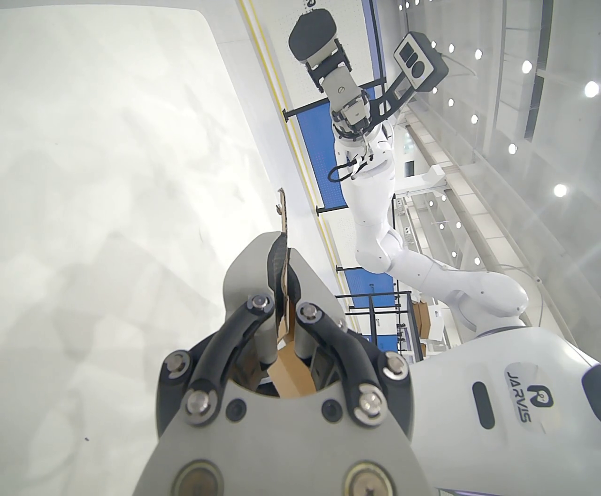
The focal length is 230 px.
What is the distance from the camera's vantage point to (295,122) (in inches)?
109.47

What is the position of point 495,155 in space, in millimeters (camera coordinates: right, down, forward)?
(3978, -1845, 4036)

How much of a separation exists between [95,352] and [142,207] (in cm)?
16.4

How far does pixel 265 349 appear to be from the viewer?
0.302ft

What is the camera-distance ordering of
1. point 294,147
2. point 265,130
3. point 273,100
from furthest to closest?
1. point 294,147
2. point 273,100
3. point 265,130

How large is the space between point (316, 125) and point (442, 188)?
4.211 metres

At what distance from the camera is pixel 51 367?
0.167 meters

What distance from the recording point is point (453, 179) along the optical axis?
497.1 centimetres

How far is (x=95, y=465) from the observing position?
18.0 cm

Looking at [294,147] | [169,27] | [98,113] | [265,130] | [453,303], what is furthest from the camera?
[294,147]

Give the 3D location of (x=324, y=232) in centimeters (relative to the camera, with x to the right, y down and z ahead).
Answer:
(61.4, -32.6, 376.4)

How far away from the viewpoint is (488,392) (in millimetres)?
329

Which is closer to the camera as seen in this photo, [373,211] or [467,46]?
[373,211]

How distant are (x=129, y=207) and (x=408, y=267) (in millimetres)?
564

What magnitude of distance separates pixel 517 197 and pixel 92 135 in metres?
5.599

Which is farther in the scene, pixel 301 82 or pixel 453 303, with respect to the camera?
pixel 301 82

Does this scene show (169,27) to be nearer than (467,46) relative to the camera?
Yes

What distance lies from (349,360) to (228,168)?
17.96 inches

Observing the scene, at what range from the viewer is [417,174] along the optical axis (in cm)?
567.6

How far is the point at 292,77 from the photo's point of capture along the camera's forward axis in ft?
8.168

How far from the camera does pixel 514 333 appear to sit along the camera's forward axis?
378 millimetres

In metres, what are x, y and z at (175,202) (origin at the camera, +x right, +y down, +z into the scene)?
(-0.159, -0.070, 0.316)

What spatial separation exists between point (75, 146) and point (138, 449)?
12.44 inches
